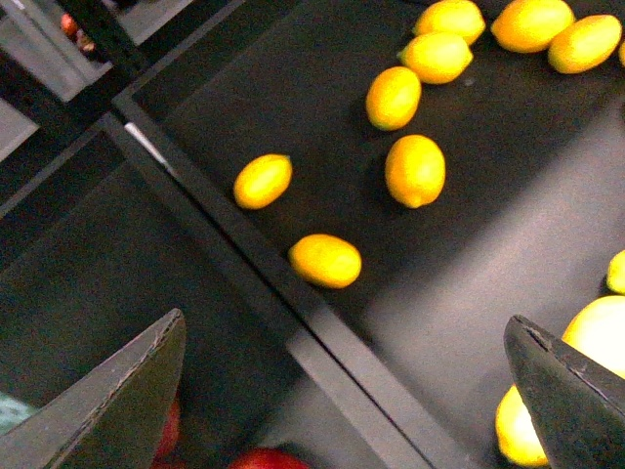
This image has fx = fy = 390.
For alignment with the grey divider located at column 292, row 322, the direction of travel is left.
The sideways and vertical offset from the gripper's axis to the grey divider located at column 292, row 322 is 28 mm left and 189 mm down.
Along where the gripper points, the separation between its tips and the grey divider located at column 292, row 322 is 210 mm.
